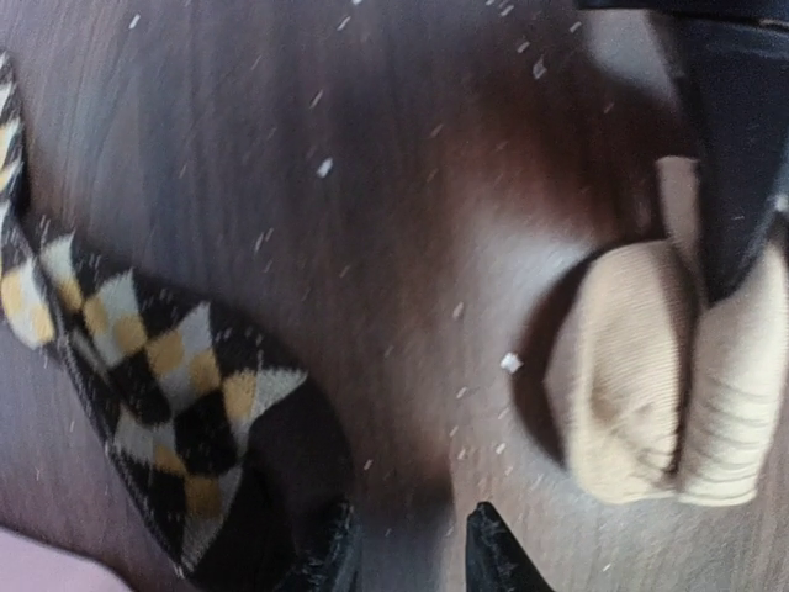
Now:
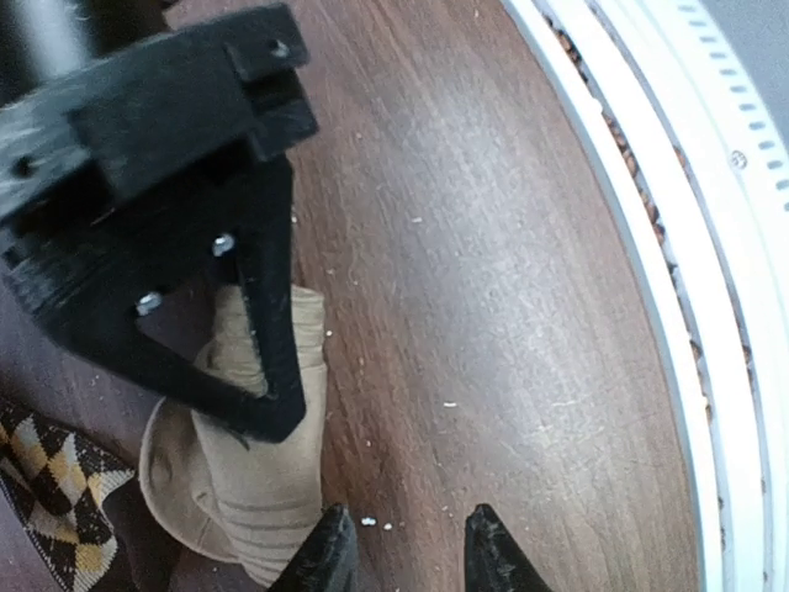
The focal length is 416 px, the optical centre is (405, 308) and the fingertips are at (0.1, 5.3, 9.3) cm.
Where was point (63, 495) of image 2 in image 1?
[161, 397]
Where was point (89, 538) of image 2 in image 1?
[198, 466]
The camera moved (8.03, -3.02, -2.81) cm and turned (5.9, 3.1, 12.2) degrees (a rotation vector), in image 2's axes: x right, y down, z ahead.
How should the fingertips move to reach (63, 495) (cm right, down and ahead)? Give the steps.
In image 1: (161, 397)
Lens distortion: too large to triangulate
Depth ~ 12.6 cm
Right of the camera ~ -14.9 cm
Down from the camera ~ 8.1 cm
From the fingertips = (right, down, depth) - fingertips = (-14.9, 8.1, 12.6) - (0.1, 5.3, 9.3) = (-15.0, 2.8, 3.3) cm
Between the fingers? no
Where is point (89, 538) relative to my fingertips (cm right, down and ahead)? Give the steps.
In image 1: (198, 466)
Lens distortion: too large to triangulate
Depth ~ 12.0 cm
Right of the camera ~ -13.1 cm
Down from the camera ~ 9.5 cm
From the fingertips = (right, down, depth) - fingertips = (-13.1, 9.5, 12.0) - (0.1, 5.3, 9.3) = (-13.2, 4.2, 2.7) cm
Between the fingers? no
